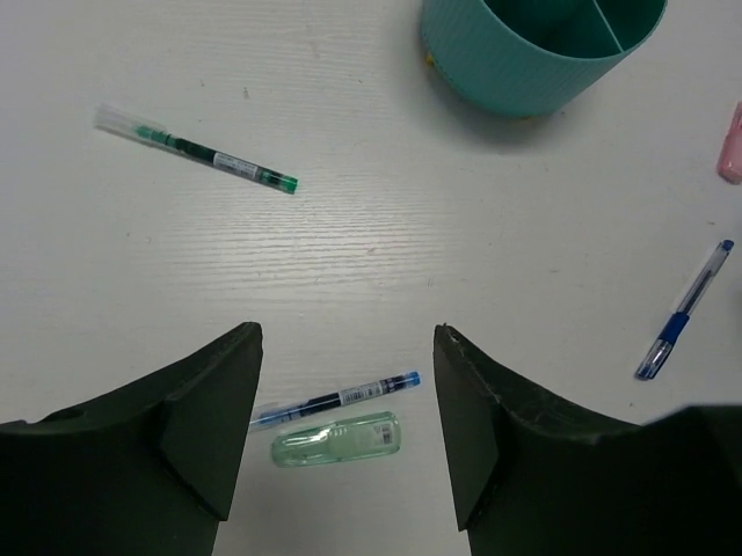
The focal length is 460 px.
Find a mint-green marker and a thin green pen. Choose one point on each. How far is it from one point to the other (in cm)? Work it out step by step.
Mint-green marker: pixel (336, 441), depth ≈ 30.5 cm
Thin green pen: pixel (197, 148), depth ≈ 31.0 cm
Gap in the image plane ≈ 22.0 cm
Depth gap = 31.0 - 30.5 = 0.5 cm
Total distance = √(gap in the image plane² + depth gap²) = √(22.0² + 0.5²) = 22.0 cm
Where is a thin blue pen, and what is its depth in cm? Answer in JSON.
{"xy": [336, 400], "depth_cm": 30.7}
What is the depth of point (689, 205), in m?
0.39
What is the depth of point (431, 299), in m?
0.33
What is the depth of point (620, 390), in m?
0.35
